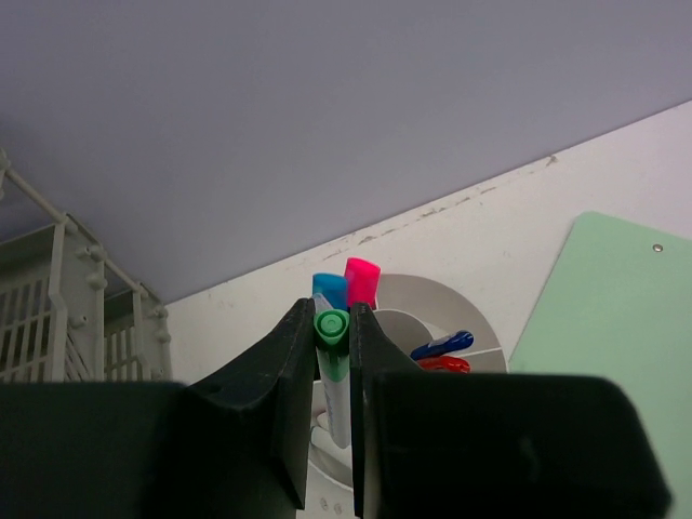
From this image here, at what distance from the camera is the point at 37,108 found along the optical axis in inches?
10.63

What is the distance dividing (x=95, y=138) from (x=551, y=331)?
1.275 ft

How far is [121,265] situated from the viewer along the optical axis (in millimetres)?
387

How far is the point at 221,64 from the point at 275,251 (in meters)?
0.20

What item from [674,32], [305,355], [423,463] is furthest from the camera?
[674,32]

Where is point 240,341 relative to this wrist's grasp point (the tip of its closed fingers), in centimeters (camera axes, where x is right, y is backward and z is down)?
(-9.8, -25.5, 5.6)

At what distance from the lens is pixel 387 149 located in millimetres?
394

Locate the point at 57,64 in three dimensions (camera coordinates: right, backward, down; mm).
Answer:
(-178, -256, -123)

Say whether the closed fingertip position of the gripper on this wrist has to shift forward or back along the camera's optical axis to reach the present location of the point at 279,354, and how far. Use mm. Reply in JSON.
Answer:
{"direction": "back", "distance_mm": 54}

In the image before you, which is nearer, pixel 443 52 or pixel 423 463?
pixel 423 463

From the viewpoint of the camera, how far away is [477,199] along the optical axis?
45.7 cm

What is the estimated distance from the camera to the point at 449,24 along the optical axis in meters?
0.32

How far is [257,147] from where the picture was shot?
13.63 inches

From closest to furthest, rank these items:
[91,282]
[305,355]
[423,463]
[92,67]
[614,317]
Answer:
1. [423,463]
2. [305,355]
3. [92,67]
4. [91,282]
5. [614,317]

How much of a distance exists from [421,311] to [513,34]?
0.24 meters

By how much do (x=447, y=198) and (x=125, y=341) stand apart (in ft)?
1.19

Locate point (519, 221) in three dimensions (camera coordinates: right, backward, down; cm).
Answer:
(17.5, -43.3, -4.5)

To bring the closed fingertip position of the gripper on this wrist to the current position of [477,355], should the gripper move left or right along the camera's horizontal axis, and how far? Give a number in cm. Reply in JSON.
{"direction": "right", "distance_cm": 8.8}

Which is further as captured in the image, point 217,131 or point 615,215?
point 615,215

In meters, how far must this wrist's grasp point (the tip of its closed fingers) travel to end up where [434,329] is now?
0.19

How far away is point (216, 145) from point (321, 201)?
117 mm

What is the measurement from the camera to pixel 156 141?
31.2 centimetres

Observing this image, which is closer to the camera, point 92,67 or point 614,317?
point 92,67

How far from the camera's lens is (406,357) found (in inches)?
3.72

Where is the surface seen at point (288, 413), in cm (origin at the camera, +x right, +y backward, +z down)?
(-1.2, -8.3, 2.9)

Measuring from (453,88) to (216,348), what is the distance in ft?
1.06

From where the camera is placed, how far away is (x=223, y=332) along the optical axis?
0.41 m
